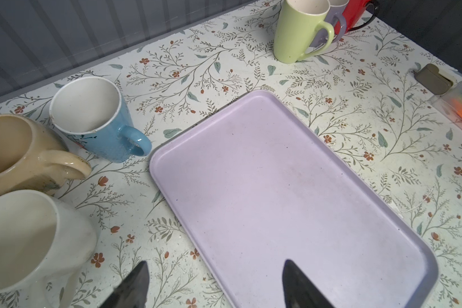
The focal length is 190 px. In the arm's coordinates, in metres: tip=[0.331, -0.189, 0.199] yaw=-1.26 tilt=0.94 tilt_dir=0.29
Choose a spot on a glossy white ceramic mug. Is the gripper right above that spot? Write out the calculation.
Glossy white ceramic mug: pixel (26, 240)
Spot straight below the gripper: (210, 269)
Gap right in the picture ≈ -0.210 m
Gap up in the picture ≈ 0.029 m
Picture right, in the arm's axes = (cos(yaw), sin(yaw)) = (cos(-1.26), sin(-1.26)) = (0.306, -0.952)
Picture up, in the arm's axes = (-sin(yaw), cos(yaw)) = (0.952, 0.306)
Move = gap right × picture right + gap up × picture up = -0.210 × (0.306, -0.952) + 0.029 × (0.952, 0.306) = (-0.037, 0.209) m
Target = tip + move = (0.331, -0.189) + (-0.037, 0.209) = (0.294, 0.020) m
Distance to move = √((-0.037)² + 0.209²) = 0.212 m
Lined up (within 0.02 m)? 0.212 ≥ 0.02, so no
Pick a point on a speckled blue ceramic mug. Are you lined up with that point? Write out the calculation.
Speckled blue ceramic mug: pixel (89, 111)
Spot straight below the gripper: (210, 269)
Gap right in the picture ≈ -0.176 m
Gap up in the picture ≈ 0.189 m
Picture right, in the arm's axes = (cos(yaw), sin(yaw)) = (cos(-1.26), sin(-1.26)) = (0.306, -0.952)
Picture up, in the arm's axes = (-sin(yaw), cos(yaw)) = (0.952, 0.306)
Move = gap right × picture right + gap up × picture up = -0.176 × (0.306, -0.952) + 0.189 × (0.952, 0.306) = (0.126, 0.225) m
Target = tip + move = (0.331, -0.189) + (0.126, 0.225) = (0.457, 0.036) m
Distance to move = √(0.126² + 0.225²) = 0.258 m
Lined up (within 0.02 m)? 0.258 ≥ 0.02, so no
